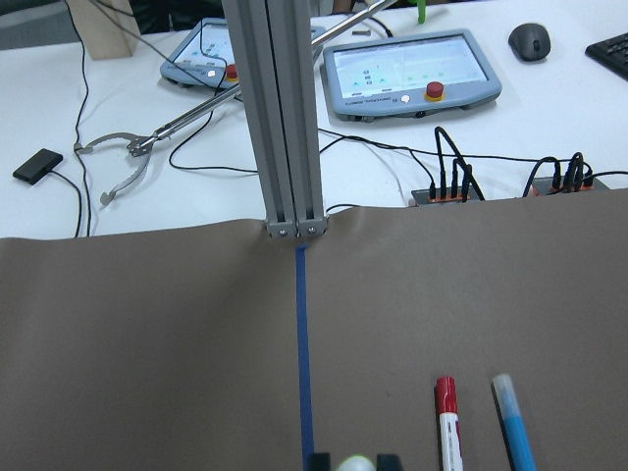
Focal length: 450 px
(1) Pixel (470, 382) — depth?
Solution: 405 mm
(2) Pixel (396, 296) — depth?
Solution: 473 mm
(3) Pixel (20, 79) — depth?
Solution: 1009 mm
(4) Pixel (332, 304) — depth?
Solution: 468 mm
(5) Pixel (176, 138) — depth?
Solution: 871 mm
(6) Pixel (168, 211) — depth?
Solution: 745 mm
